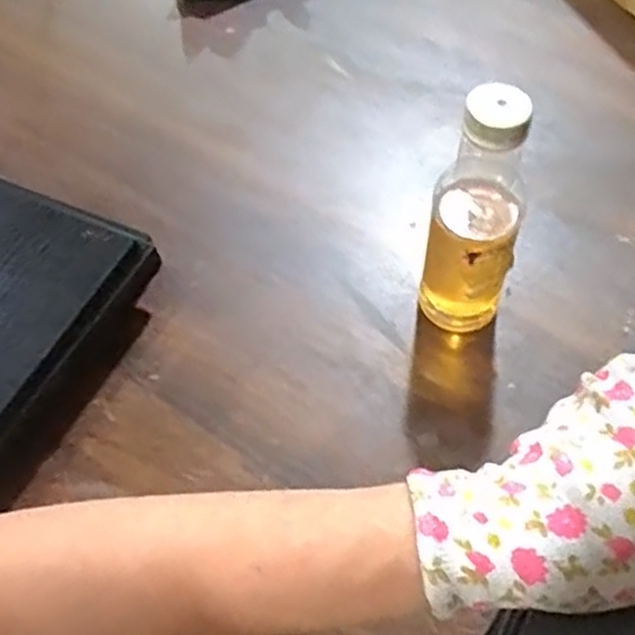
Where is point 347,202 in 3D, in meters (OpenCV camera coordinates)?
(0.027, -0.103, 0.661)

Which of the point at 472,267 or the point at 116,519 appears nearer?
the point at 116,519

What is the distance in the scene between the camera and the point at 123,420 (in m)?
0.556

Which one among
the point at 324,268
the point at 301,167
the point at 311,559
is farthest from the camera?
the point at 301,167

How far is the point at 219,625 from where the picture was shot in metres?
0.278

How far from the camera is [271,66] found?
2.427 ft

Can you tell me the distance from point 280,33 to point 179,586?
0.621 m

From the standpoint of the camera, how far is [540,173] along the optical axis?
672mm

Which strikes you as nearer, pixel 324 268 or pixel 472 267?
pixel 472 267

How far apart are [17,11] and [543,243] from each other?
1.879ft

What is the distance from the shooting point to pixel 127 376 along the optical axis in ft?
1.863

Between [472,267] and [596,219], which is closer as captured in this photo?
[472,267]

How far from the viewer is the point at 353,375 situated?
1.848 feet

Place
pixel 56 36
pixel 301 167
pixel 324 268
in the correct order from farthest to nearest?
pixel 56 36 → pixel 301 167 → pixel 324 268

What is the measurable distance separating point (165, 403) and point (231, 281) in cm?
11.6

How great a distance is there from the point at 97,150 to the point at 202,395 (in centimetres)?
30.6

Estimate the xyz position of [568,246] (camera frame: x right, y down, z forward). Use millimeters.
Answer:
(217, -61, 628)

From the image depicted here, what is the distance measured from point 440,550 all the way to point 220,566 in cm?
8.0

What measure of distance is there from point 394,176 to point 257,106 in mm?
160

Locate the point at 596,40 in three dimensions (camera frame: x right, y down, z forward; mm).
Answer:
(297, -295, 764)

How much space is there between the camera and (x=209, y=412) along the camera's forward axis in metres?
0.553

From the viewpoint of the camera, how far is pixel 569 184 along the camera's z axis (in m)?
0.663

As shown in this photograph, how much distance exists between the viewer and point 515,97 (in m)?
0.427
